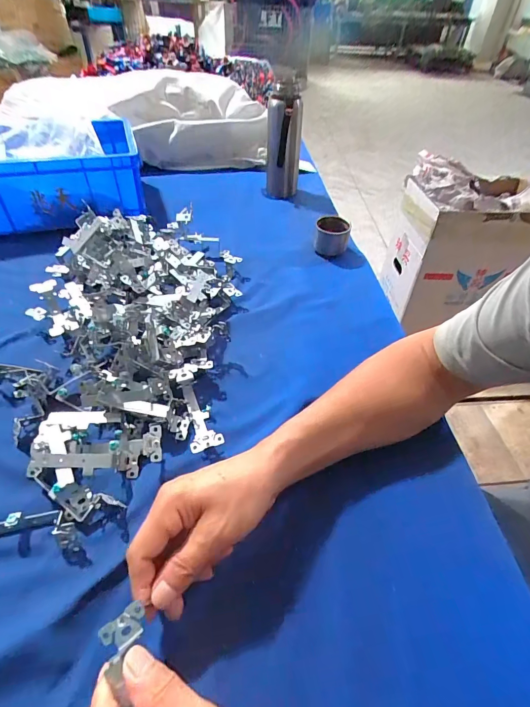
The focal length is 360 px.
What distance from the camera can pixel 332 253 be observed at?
662 mm

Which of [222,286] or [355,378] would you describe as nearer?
[355,378]

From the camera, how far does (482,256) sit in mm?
1057

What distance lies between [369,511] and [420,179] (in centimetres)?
114.1

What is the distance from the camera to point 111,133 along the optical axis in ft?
2.546

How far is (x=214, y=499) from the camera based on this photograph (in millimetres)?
274

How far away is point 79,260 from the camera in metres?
0.529

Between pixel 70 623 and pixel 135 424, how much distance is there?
7.08 inches

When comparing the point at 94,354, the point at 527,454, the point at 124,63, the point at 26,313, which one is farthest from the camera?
the point at 124,63

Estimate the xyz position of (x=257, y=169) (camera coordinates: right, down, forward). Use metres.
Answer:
(-0.021, -0.495, 0.976)

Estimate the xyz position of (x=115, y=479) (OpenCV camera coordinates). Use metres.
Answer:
(-0.146, 0.123, 0.355)

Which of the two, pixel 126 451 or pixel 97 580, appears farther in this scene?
pixel 126 451

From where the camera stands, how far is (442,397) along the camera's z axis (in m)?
0.381

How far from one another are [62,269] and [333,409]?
0.459 m

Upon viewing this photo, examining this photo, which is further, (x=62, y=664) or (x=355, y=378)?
(x=355, y=378)

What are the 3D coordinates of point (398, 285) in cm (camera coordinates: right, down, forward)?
(45.4, -23.3, 123.4)

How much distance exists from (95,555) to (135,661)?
120mm

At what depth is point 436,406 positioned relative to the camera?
0.380 metres

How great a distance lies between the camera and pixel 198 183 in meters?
0.926

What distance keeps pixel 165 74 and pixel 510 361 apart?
3.293ft

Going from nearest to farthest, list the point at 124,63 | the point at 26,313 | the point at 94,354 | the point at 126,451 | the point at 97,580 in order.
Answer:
the point at 97,580 → the point at 126,451 → the point at 94,354 → the point at 26,313 → the point at 124,63

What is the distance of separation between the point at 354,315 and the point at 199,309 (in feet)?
0.772

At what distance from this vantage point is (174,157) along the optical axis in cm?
92.6
